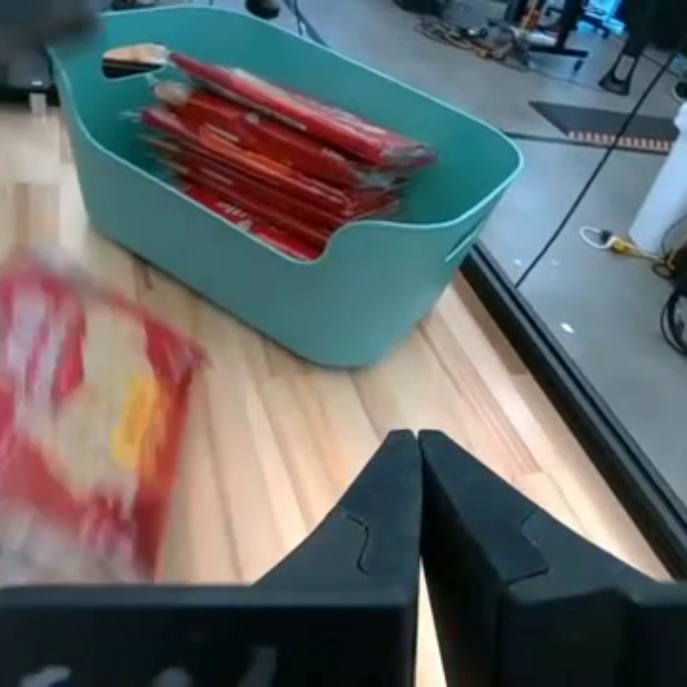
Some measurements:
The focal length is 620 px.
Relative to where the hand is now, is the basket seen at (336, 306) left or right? Left.
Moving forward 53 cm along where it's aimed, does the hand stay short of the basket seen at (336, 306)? No.
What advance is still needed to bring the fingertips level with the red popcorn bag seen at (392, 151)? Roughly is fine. 12 in.
